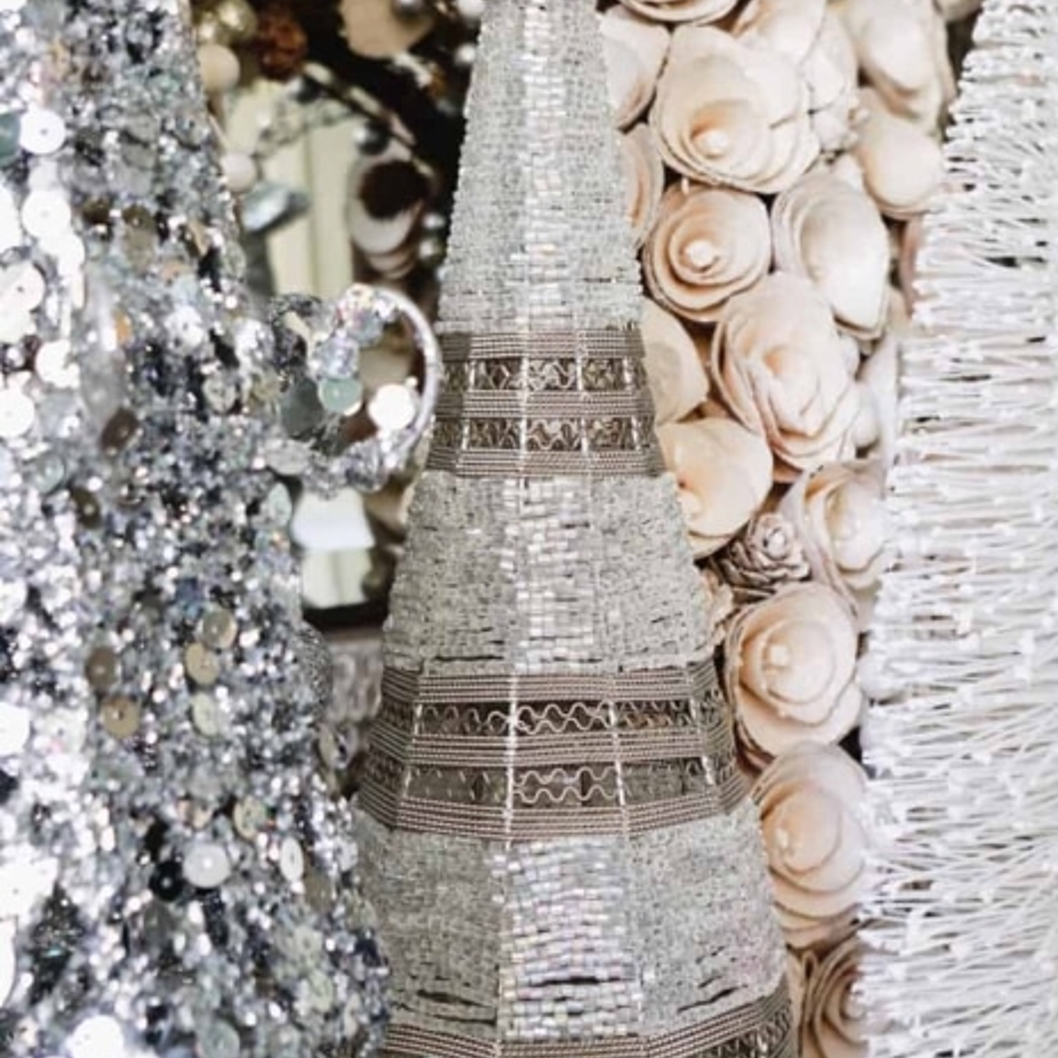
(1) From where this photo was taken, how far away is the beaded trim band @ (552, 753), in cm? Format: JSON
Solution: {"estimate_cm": 68.8}
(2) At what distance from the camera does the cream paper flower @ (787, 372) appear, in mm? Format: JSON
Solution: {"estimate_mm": 860}
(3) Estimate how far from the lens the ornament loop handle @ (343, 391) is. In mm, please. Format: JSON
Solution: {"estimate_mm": 629}
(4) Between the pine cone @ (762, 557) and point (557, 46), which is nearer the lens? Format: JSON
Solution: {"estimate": "point (557, 46)"}
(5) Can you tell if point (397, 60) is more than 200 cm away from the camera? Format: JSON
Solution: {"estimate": false}
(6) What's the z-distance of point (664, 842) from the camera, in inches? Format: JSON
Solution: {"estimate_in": 27.2}
